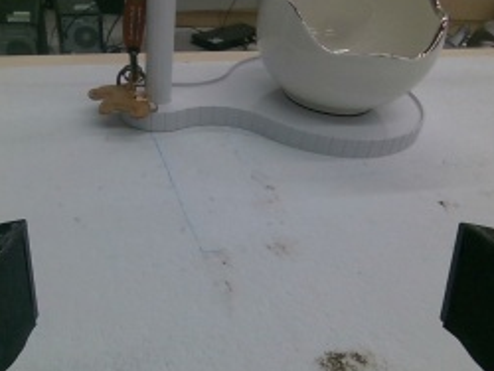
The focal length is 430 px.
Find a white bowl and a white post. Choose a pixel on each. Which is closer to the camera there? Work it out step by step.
White bowl: pixel (350, 32), depth ≈ 37.0 cm
White post: pixel (164, 46), depth ≈ 30.1 cm
Comparison: 30.1 < 37.0
Closer: white post
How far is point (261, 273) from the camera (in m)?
0.221
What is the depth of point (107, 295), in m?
0.202
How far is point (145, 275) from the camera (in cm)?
21.4
